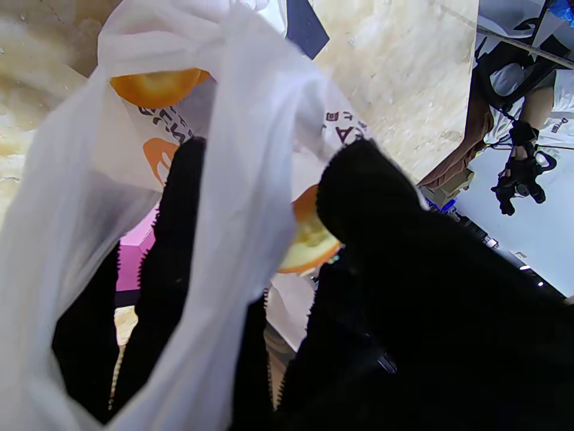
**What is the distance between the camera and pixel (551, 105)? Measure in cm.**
The depth of pixel (551, 105) is 157.2 centimeters.

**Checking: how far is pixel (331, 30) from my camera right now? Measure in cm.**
The depth of pixel (331, 30) is 29.8 centimeters.

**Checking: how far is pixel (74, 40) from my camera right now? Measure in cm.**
Along the camera's viewing axis, pixel (74, 40) is 16.7 centimeters out.

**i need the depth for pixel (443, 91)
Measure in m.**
Along the camera's viewing axis, pixel (443, 91) is 0.562 meters out.

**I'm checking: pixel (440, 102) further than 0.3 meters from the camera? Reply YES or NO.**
YES

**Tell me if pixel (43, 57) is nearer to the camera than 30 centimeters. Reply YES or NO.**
YES

